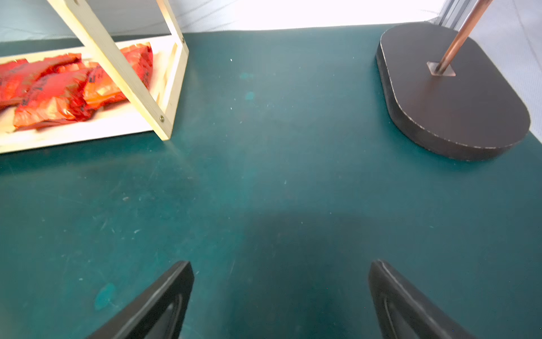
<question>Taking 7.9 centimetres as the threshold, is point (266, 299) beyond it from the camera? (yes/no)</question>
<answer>Yes.</answer>
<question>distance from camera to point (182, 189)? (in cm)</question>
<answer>Approx. 18.2 centimetres.</answer>
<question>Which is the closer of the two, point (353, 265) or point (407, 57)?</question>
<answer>Point (353, 265).</answer>
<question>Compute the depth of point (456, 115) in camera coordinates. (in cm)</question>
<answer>Approx. 19.2 centimetres.</answer>
